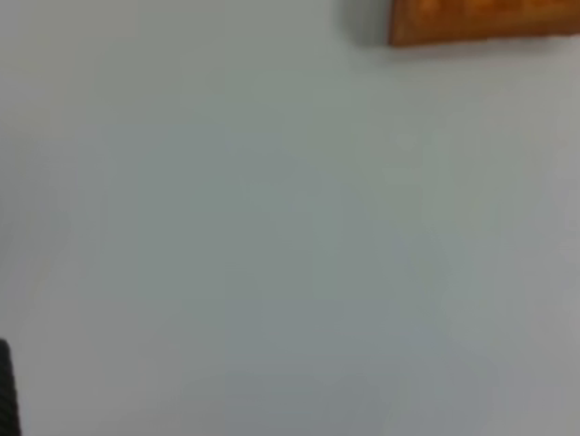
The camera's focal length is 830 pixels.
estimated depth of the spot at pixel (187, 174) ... 37 centimeters
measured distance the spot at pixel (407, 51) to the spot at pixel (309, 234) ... 9 centimeters
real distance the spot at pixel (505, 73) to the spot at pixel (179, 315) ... 18 centimeters
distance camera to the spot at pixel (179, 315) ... 36 centimeters
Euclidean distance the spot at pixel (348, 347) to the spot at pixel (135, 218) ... 11 centimeters
